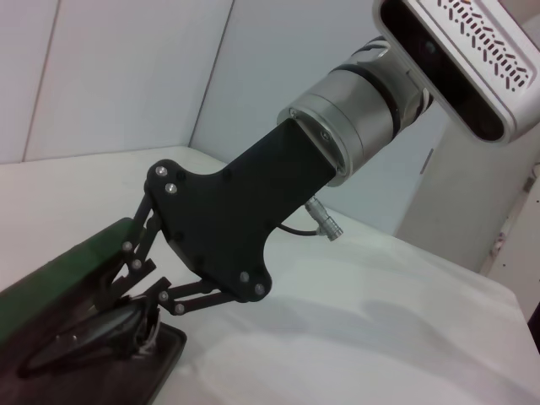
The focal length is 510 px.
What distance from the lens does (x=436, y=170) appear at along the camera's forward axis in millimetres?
1712

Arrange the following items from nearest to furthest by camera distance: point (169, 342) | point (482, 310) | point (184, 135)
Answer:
point (169, 342)
point (482, 310)
point (184, 135)

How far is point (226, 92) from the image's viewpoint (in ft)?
2.917

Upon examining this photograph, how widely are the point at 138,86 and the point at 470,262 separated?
4.897 ft

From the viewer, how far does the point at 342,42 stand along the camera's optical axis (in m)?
0.814

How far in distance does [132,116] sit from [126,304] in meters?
0.481

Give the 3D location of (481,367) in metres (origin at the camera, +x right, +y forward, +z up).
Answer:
(0.204, 0.489, -0.154)

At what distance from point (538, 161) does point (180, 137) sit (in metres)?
1.341

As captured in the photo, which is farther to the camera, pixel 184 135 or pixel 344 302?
pixel 184 135

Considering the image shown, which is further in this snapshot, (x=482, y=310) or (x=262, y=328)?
(x=482, y=310)

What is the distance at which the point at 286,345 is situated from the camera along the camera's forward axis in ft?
1.326

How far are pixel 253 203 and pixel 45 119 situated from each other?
0.372m

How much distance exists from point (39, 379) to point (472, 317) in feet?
1.630

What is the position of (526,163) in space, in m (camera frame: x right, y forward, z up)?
(0.867, 1.717, 0.137)

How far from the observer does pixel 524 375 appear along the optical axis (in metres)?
0.503

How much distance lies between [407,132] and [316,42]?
20.5 centimetres

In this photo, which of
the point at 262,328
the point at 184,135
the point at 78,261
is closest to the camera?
the point at 78,261

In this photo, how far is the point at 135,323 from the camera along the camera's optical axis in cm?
27.3

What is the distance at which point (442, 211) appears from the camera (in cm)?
177.0

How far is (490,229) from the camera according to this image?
5.887 ft

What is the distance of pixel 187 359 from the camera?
1.127 ft

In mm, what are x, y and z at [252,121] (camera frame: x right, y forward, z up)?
(-21, 880, 144)

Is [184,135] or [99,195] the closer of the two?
[99,195]
